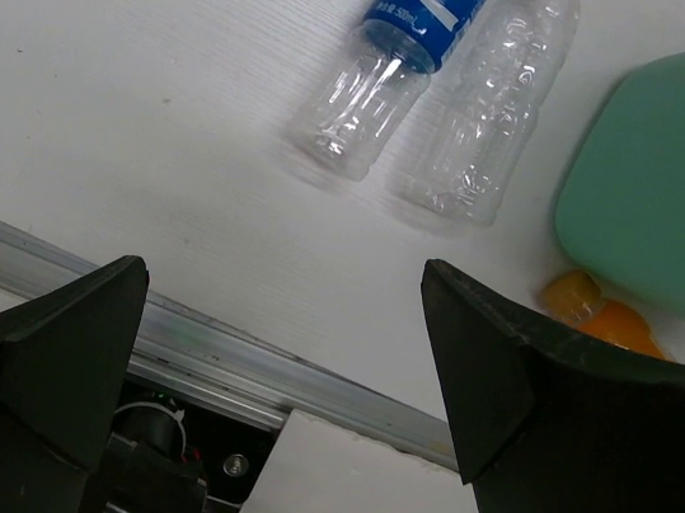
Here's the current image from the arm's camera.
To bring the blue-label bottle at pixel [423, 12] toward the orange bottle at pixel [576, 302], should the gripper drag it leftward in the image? No.
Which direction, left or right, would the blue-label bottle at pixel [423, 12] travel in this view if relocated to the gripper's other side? Left.
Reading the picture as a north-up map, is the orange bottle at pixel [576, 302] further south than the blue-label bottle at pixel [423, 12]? Yes.
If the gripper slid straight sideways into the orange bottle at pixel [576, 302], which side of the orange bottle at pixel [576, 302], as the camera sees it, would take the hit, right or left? Left.
